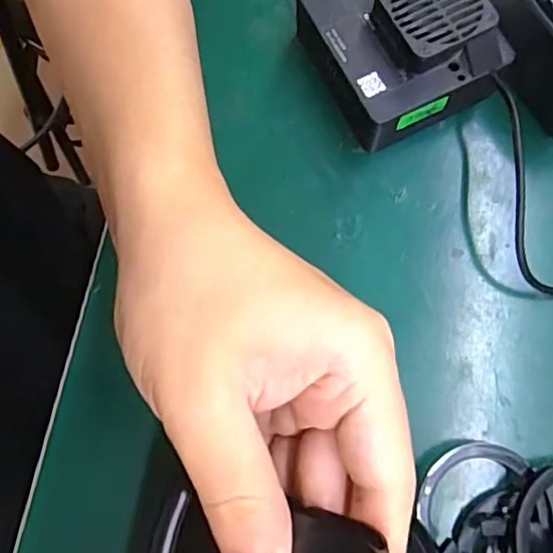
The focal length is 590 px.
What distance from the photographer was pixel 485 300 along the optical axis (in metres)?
0.255

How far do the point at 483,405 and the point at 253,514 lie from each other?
0.402ft

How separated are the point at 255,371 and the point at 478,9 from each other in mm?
175

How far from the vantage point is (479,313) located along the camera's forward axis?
254mm

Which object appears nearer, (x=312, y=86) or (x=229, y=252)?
(x=229, y=252)

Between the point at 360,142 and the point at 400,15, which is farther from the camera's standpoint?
the point at 360,142

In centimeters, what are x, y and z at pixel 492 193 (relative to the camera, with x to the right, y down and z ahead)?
(9.9, -3.8, 26.3)

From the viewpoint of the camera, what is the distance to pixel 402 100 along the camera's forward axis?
0.241 m

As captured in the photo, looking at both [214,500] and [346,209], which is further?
[346,209]

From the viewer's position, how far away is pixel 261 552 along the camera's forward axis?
165mm

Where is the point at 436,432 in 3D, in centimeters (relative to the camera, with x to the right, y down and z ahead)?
(6.6, 6.2, 24.7)

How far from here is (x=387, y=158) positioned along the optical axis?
271 millimetres

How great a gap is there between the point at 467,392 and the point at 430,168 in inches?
3.92

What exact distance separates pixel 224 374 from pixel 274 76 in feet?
0.577

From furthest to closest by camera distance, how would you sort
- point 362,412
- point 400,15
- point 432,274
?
point 432,274
point 400,15
point 362,412

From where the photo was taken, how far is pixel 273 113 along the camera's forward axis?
281 millimetres

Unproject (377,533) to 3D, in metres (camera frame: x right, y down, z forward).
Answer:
(0.027, 0.065, 0.161)

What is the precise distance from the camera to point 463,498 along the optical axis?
242mm

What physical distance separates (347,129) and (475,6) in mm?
78

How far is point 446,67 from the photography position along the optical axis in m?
0.243

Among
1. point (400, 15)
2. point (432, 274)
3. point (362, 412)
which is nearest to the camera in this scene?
point (362, 412)

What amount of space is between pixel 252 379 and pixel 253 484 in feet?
0.087

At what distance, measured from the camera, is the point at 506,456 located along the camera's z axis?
234 mm
